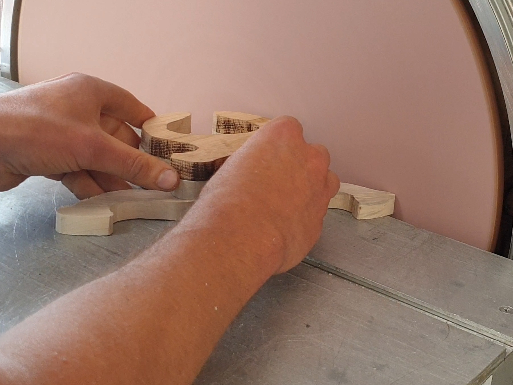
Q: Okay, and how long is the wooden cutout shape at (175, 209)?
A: 32.0 centimeters
